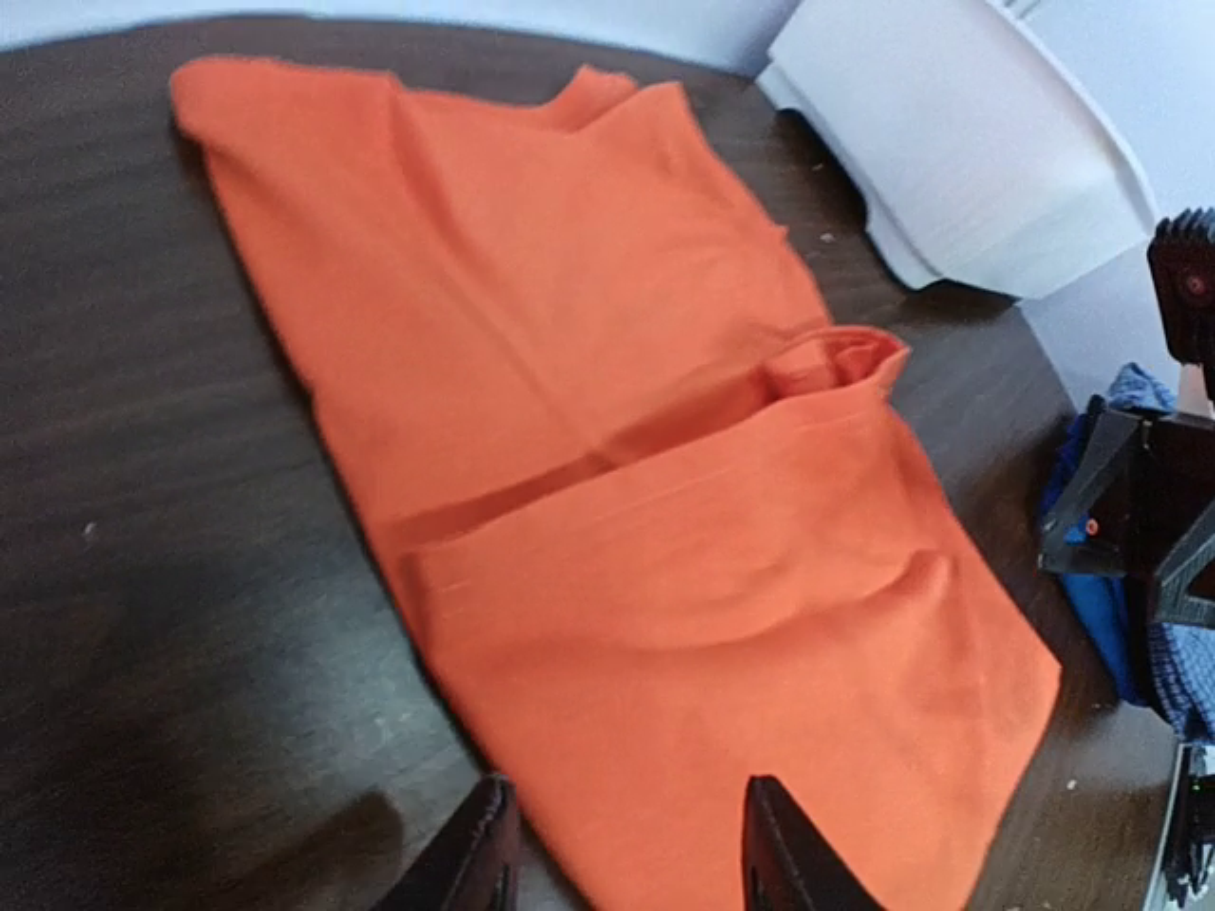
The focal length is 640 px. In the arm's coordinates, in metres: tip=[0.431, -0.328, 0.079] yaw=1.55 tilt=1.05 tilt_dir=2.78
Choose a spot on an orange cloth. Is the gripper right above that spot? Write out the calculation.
Orange cloth: at (680, 568)
Going straight down, the gripper lands at: (502, 804)
Offset right in the picture ≈ 0.044 m
Offset up in the picture ≈ 0.067 m
Picture right, in the arm's axes = (cos(yaw), sin(yaw)) = (cos(1.55), sin(1.55)) = (0.021, 1.000)
Picture up, in the arm's axes = (-sin(yaw), cos(yaw)) = (-1.000, 0.021)
Move = offset right × picture right + offset up × picture up = 0.044 × (0.021, 1.000) + 0.067 × (-1.000, 0.021) = (-0.066, 0.045) m
New position = tip + move = (0.431, -0.328) + (-0.066, 0.045) = (0.365, -0.283) m
Length of the move = √((-0.066)² + 0.045²) = 0.080 m
Lined up (within 0.02 m)? 0.080 ≥ 0.02, so no
